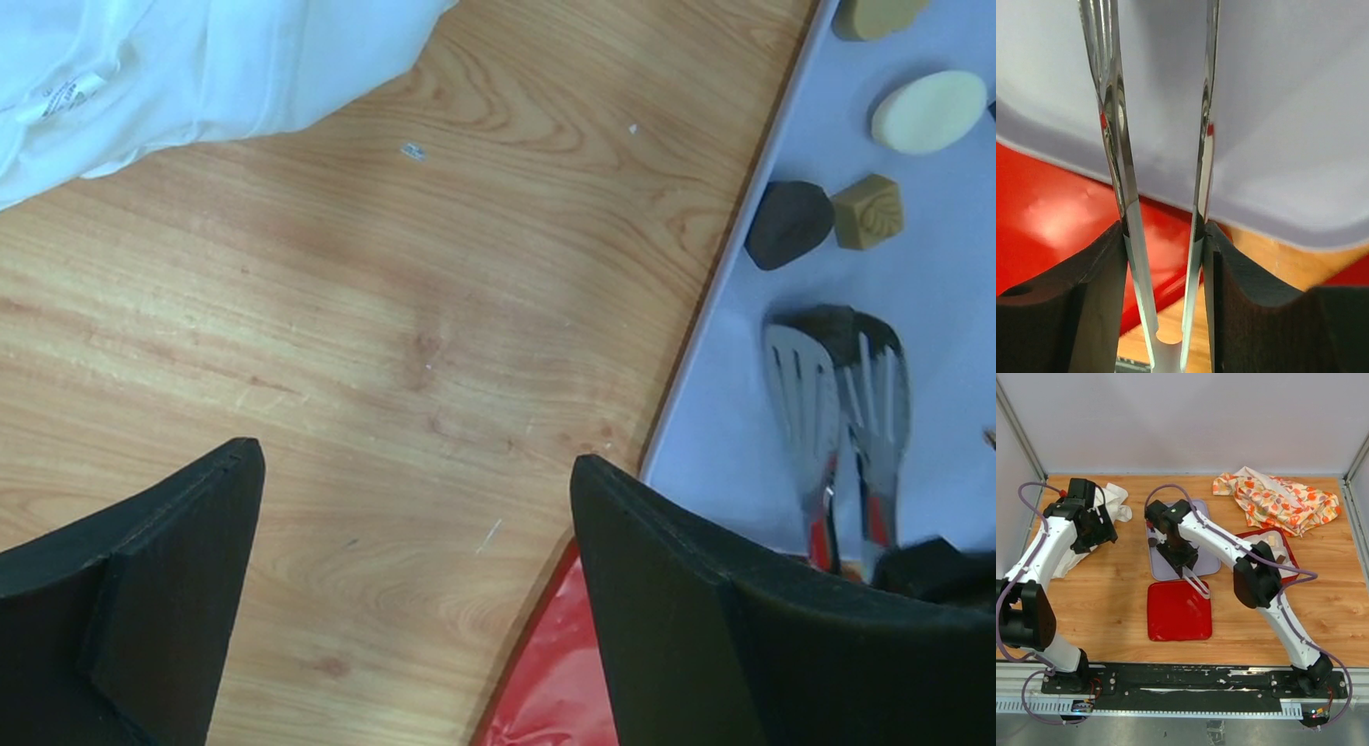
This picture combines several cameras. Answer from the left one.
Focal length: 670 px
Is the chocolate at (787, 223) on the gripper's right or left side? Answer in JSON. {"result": "right"}
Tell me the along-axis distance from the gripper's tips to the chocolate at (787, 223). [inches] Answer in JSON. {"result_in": 4.8}
